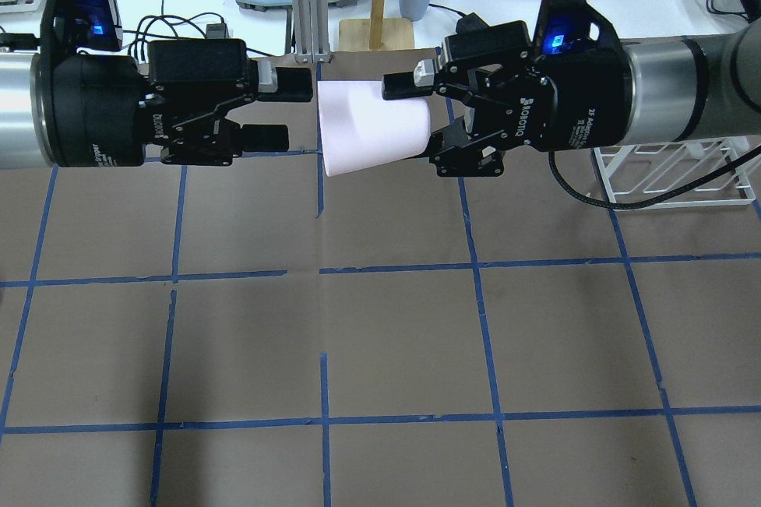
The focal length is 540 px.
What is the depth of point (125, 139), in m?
0.359
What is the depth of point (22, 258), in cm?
92.3
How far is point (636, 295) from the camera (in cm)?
83.6
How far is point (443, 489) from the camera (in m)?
0.739
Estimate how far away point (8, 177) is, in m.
0.994
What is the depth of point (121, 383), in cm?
82.8
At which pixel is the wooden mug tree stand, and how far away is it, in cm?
(375, 32), 114.1 cm
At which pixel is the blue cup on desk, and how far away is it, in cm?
(411, 10), 117.9 cm
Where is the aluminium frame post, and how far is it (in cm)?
(311, 17), 97.2 cm
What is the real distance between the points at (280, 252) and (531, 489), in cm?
50.7
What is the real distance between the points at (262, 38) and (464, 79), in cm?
91.6
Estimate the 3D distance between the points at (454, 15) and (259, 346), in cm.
86.5
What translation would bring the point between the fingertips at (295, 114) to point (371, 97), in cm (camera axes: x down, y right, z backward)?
-1.5, 5.9, -0.9
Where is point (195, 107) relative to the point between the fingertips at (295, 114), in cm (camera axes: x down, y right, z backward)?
0.9, -6.6, 4.5
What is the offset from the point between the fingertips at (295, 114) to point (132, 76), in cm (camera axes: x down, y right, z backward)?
-0.6, -10.3, 5.9
